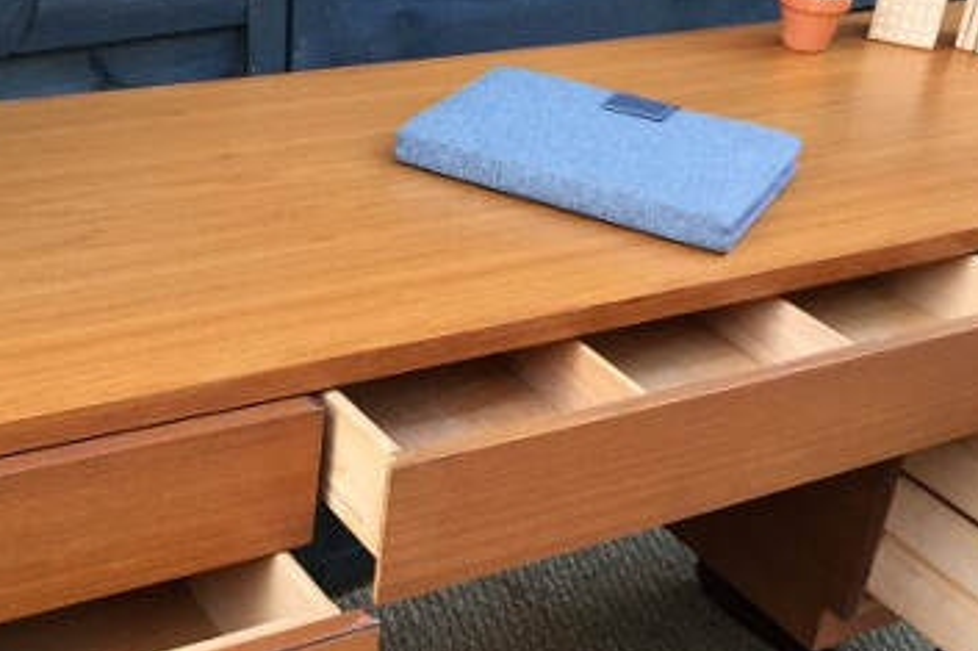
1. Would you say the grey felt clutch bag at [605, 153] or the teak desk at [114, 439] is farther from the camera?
grey felt clutch bag
